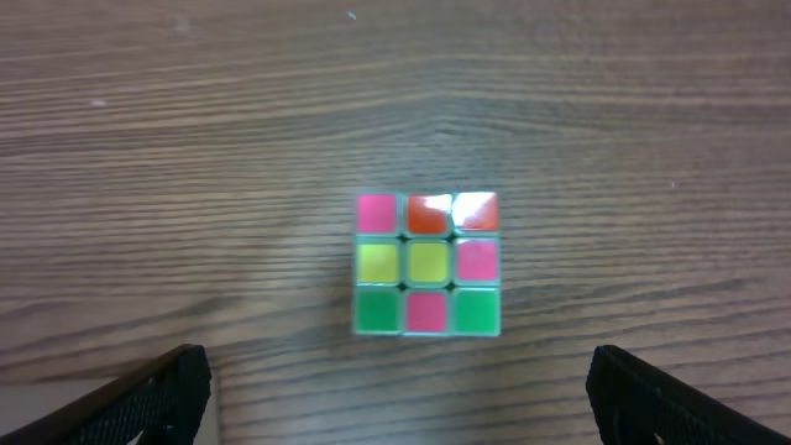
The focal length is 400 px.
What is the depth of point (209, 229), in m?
0.214
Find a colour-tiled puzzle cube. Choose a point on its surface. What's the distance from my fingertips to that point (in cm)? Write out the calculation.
Where the fingertips would meet: at (391, 368), depth ≈ 9.5 cm
Colour-tiled puzzle cube: at (427, 251), depth ≈ 15.1 cm
Ahead = object depth − fingertip depth = 15.1 − 9.5 = 5.6 cm
Right of the fingertips ≈ 1.3 cm
Down from the fingertips ≈ -2.3 cm
Total distance = √(ahead² + right² + down²) = √(5.6² + 1.3² + (-2.3)²) = 6.2 cm
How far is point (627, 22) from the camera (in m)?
0.209
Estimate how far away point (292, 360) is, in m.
0.209
